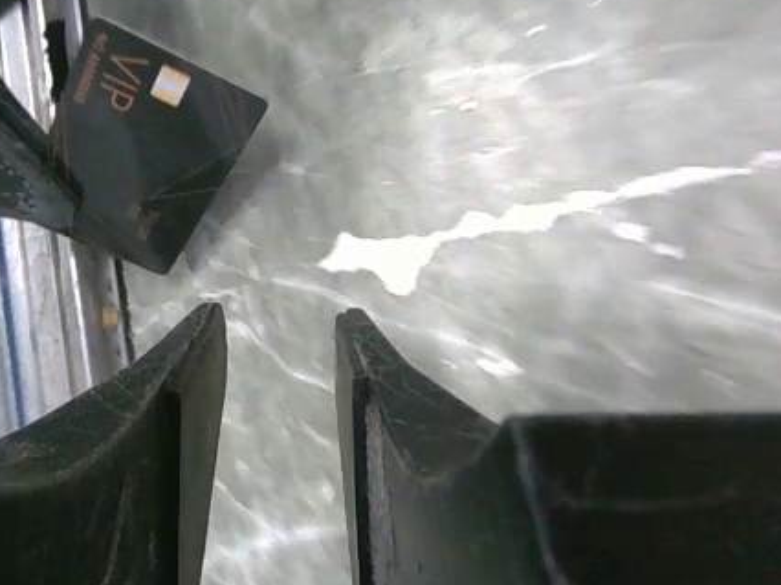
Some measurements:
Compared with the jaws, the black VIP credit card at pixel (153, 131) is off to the left.
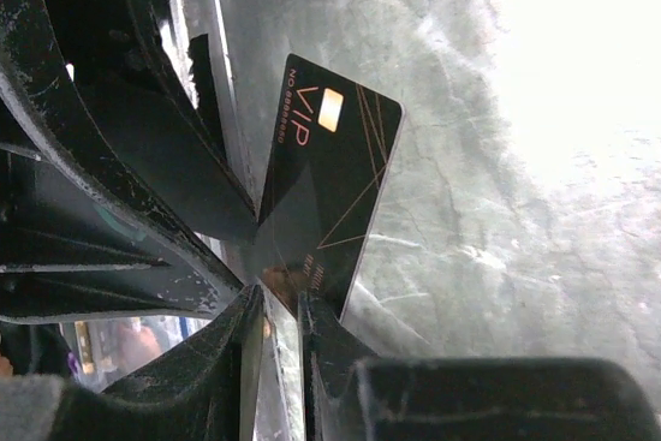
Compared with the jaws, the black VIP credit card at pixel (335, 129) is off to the right.
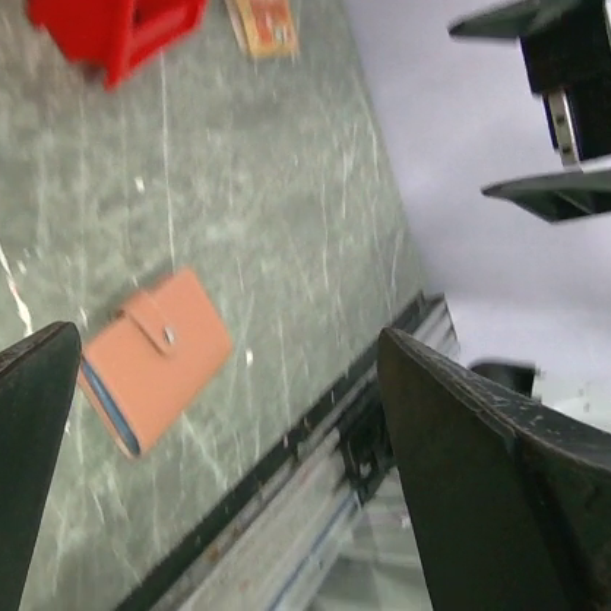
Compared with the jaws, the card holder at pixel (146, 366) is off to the left.
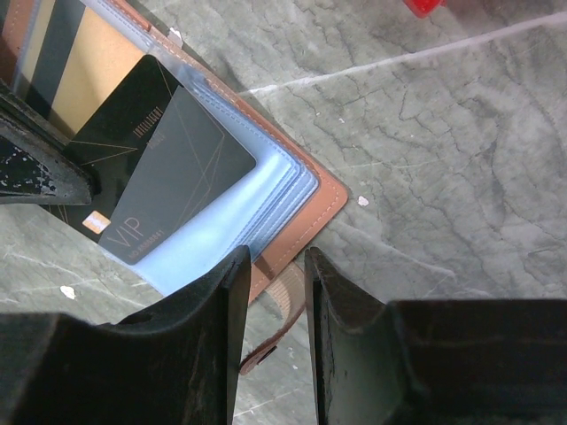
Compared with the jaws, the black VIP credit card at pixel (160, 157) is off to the left.
